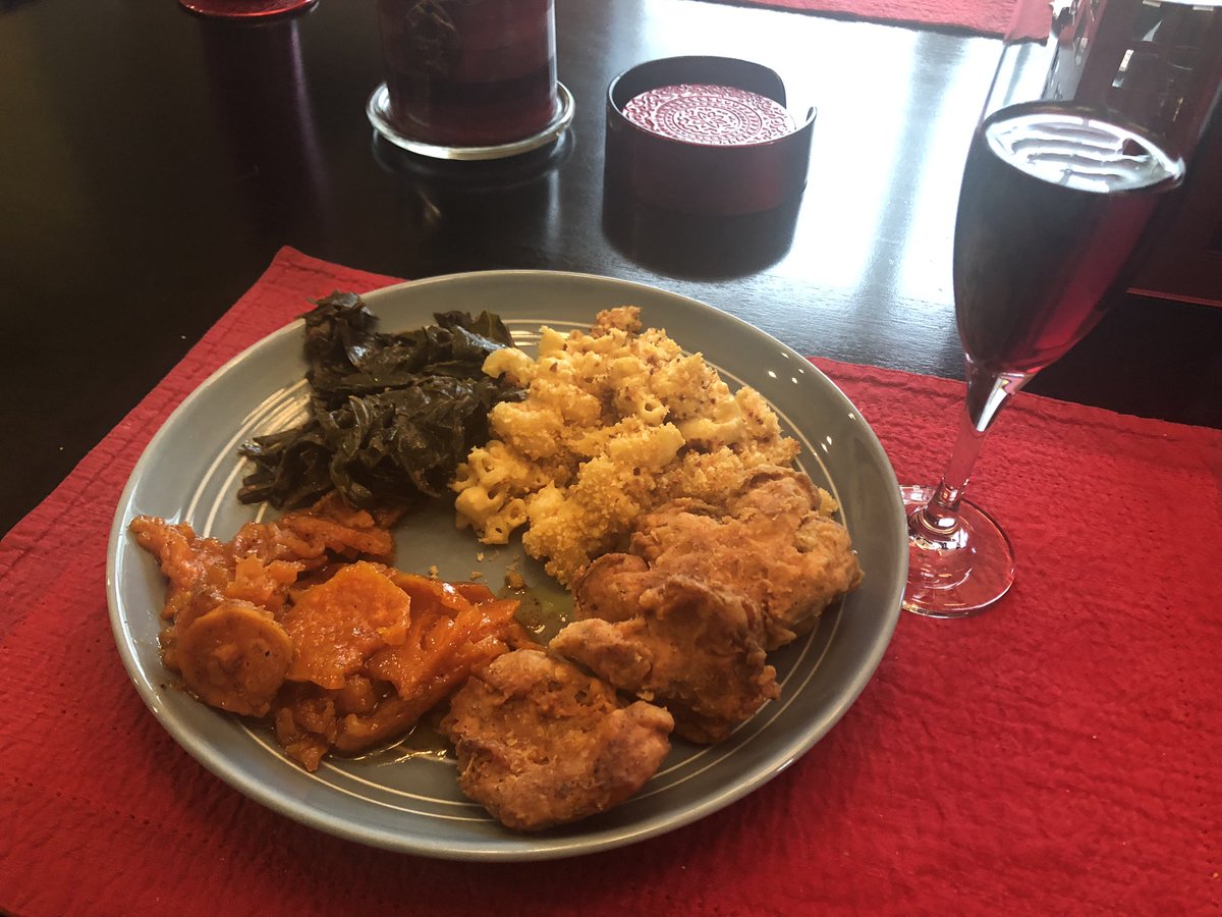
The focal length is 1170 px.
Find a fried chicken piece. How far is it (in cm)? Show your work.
Position in the image: (551, 742)
Opposite edges: (441, 725), (664, 757)
Size in the image = sqrt((664 - 441)^2 + (757 - 725)^2) = 225 px
Physical size ≈ 6.6 cm
Distance from the camera = focal length * physical size / size in the image = 1170 * 6.6 / 225 = 34.3 cm
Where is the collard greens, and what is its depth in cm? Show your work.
Position in the image: (380, 410)
Opposite edges: (238, 497), (505, 329)
Size in the image = sqrt((505 - 238)^2 + (497 - 329)^2) = 315 px
Physical size ≈ 12.4 cm
Distance from the camera = focal length * physical size / size in the image = 1170 * 12.4 / 315 = 46.1 cm
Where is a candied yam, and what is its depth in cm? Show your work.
Position in the image: (344, 624)
Opposite edges: (288, 672), (392, 582)
Size in the image = sqrt((392 - 288)^2 + (672 - 582)^2) = 138 px
Physical size ≈ 4.4 cm
Distance from the camera = focal length * physical size / size in the image = 1170 * 4.4 / 138 = 37.3 cm
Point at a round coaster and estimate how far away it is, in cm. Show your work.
Position in the image: (710, 115)
Opposite edges: (623, 106), (793, 121)
Size in the image = sqrt((793 - 623)^2 + (121 - 106)^2) = 171 px
Physical size ≈ 9.0 cm
Distance from the camera = focal length * physical size / size in the image = 1170 * 9.0 / 171 = 61.6 cm
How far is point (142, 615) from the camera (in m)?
0.38
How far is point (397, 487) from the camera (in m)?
0.45
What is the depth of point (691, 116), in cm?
60.9
